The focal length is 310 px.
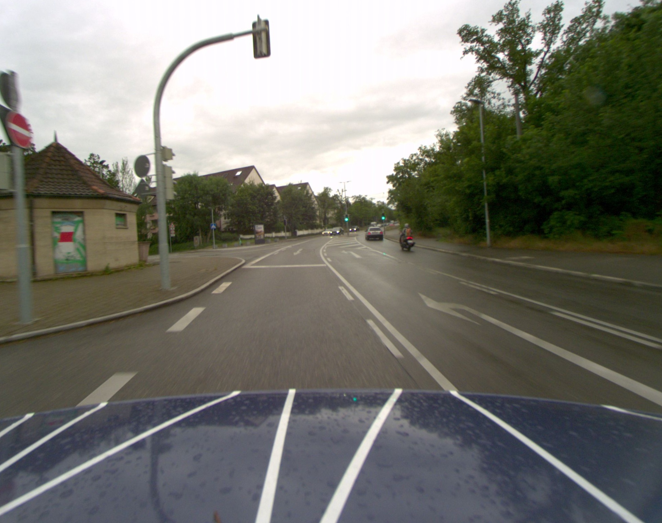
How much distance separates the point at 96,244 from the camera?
9462 mm

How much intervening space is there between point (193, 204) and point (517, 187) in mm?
37941

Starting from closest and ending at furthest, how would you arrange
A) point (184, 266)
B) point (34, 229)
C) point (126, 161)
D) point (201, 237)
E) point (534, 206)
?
point (34, 229), point (184, 266), point (534, 206), point (201, 237), point (126, 161)

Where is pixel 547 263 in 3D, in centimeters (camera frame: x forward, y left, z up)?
(1234, -757, 1)

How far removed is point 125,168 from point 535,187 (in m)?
58.8

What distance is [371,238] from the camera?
32127 mm

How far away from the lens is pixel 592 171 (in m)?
15.1

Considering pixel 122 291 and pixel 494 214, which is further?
pixel 494 214

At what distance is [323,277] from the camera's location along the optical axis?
10847 millimetres

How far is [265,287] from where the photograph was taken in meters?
8.94

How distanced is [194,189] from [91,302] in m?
38.4

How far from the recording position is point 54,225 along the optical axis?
343 inches

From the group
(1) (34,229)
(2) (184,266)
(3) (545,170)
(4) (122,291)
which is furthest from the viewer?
(3) (545,170)

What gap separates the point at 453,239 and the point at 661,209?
39.6 ft

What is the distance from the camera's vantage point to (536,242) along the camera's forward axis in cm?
1661

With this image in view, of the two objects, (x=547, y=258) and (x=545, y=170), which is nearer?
(x=547, y=258)

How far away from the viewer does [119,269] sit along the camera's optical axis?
1040 centimetres

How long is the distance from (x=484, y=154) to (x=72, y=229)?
18642 millimetres

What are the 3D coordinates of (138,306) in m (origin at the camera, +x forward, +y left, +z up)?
(6.46, 4.21, -0.97)

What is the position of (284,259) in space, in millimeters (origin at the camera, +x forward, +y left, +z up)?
(16710, 2645, 131)

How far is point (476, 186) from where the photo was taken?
1879 centimetres

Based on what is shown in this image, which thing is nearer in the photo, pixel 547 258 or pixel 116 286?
pixel 116 286

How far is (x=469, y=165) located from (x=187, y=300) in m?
19.6
